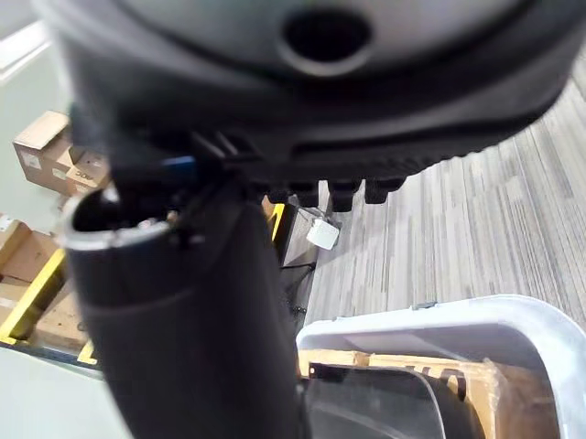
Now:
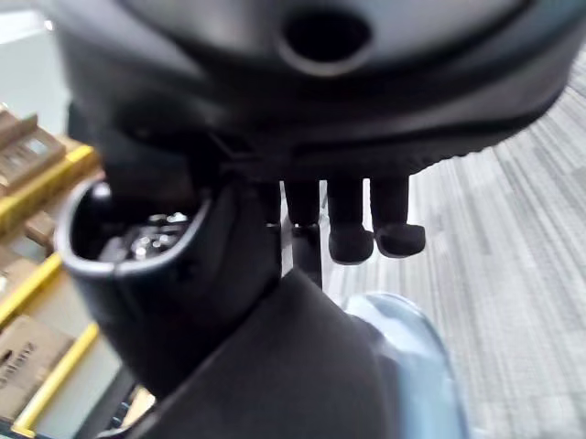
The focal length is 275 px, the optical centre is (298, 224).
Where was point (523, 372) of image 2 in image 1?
out of view
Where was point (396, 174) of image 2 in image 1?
on the gripper
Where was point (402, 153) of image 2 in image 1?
on the gripper
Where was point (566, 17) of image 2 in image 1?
on the gripper
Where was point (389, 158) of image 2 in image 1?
on the gripper
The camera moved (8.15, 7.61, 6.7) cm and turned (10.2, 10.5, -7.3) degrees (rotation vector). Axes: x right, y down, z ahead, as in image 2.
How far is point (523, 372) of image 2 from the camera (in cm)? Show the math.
Same point in image 1: out of view, so can't triangulate
Depth by eye ≈ 48.9 cm
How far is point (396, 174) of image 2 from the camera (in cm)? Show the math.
Same point in image 1: it moves with the camera, so can't triangulate
Depth by eye ≈ 7.7 cm
